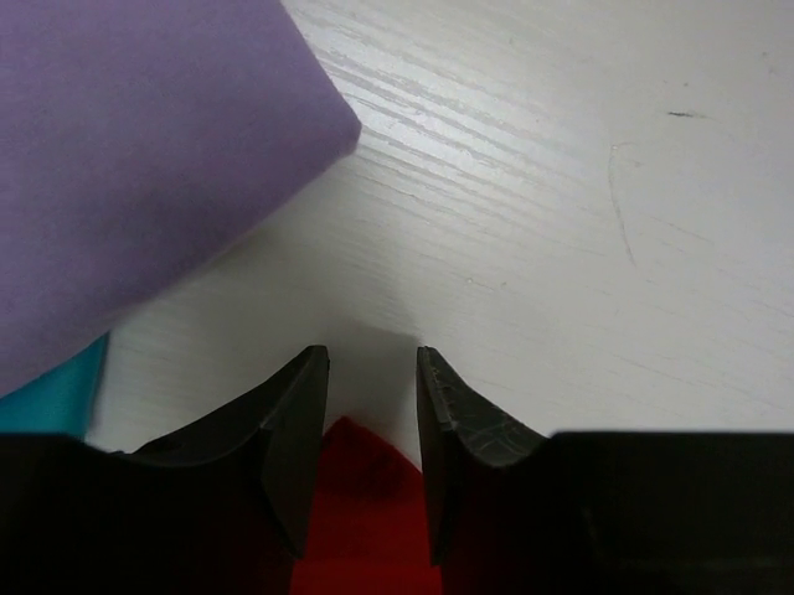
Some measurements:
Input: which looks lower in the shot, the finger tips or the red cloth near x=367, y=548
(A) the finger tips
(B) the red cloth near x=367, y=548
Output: B
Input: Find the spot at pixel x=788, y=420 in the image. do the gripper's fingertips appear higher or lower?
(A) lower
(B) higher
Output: B
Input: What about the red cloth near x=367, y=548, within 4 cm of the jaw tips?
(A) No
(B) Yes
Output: A
